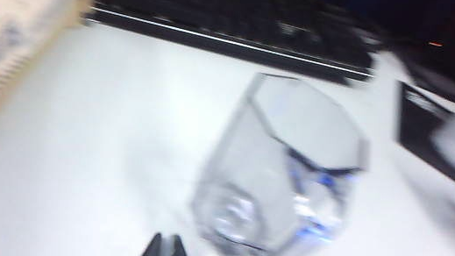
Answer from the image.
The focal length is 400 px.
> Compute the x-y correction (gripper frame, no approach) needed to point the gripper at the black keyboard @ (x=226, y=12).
Right 3.0cm, then down 7.5cm.
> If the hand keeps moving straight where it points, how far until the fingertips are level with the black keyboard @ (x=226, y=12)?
38.2cm.
